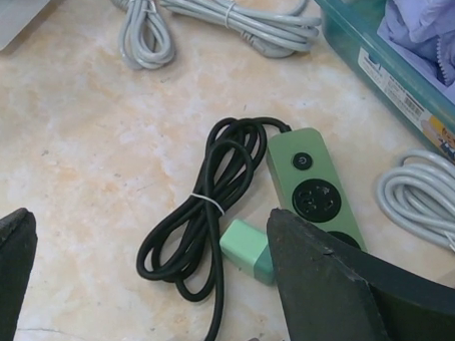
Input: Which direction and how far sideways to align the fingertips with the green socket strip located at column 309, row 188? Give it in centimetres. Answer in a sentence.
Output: The lateral shift required before the jaws line up with the green socket strip located at column 309, row 188 is 11.7cm to the right.
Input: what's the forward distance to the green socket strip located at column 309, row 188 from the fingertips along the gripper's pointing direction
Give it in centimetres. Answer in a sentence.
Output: The axial distance from the jaws to the green socket strip located at column 309, row 188 is 12.3cm.
